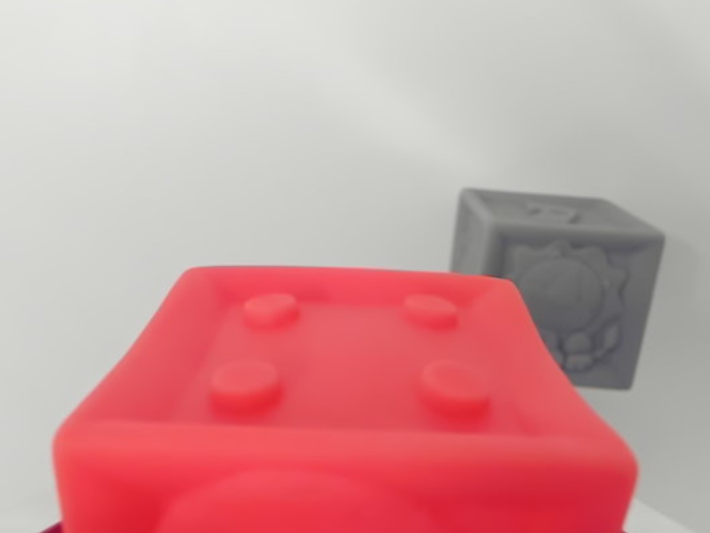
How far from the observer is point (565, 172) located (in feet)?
0.84

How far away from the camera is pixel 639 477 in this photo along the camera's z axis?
0.960 ft

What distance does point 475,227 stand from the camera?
22.5 cm

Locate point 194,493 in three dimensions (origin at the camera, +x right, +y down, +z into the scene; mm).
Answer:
(-16, 22, 66)

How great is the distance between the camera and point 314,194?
257mm

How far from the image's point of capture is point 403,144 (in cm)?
25.2

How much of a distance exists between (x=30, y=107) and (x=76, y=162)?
2.5 centimetres

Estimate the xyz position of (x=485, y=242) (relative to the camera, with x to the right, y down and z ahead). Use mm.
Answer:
(41, -8, 211)

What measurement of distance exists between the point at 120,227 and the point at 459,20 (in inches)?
5.81

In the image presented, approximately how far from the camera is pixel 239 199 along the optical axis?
0.26 metres

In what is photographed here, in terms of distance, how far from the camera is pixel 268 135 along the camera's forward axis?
25.0cm

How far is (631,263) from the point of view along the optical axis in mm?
211

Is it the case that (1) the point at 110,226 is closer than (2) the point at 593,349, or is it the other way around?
(2) the point at 593,349

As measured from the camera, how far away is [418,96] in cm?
24.7

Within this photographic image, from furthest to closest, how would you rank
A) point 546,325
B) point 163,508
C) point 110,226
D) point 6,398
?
point 6,398 → point 110,226 → point 546,325 → point 163,508

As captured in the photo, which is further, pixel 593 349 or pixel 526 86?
pixel 526 86

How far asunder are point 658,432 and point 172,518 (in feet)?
0.87

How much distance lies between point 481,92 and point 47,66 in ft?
0.51

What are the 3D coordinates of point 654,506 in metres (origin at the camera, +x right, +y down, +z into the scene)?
(0.130, 0.104, 0.297)

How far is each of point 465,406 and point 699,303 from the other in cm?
23.6

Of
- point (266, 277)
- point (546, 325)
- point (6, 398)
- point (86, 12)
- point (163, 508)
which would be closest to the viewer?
point (163, 508)

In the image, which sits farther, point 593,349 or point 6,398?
point 6,398

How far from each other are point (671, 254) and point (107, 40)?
0.23m
